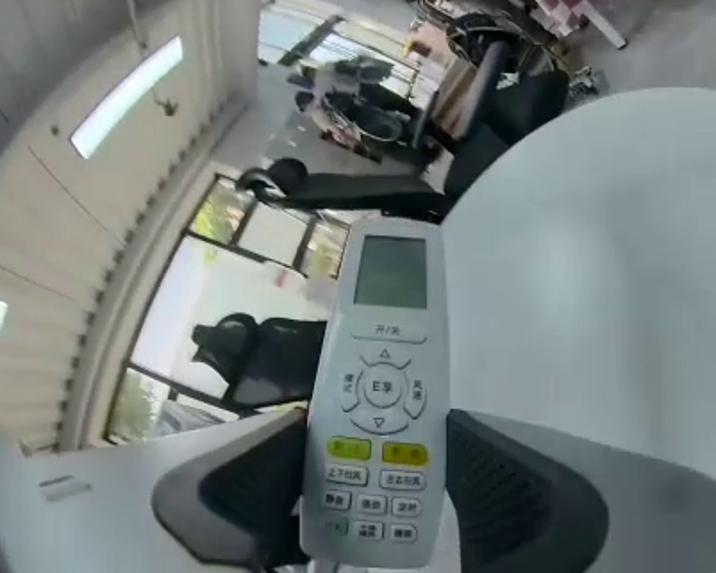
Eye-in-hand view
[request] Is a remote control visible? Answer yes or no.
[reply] yes
